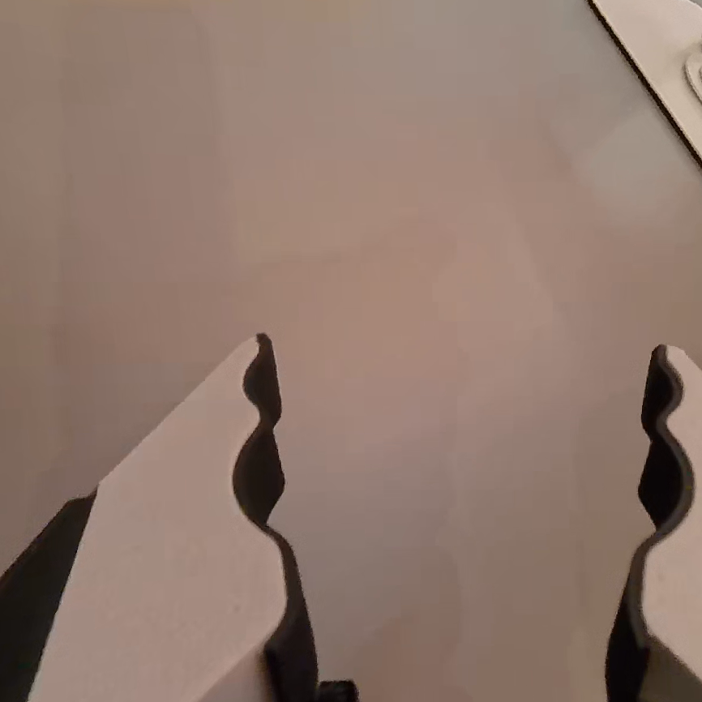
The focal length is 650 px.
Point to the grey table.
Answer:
(106, 133)

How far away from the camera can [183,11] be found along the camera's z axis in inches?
11.20

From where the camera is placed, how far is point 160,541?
0.09 m

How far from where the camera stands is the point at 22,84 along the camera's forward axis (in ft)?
0.78

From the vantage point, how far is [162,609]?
0.07 meters

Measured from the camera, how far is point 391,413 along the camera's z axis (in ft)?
0.72

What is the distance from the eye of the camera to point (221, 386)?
0.387ft

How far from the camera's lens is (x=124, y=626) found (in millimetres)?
74

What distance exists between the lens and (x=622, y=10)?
1.491 ft
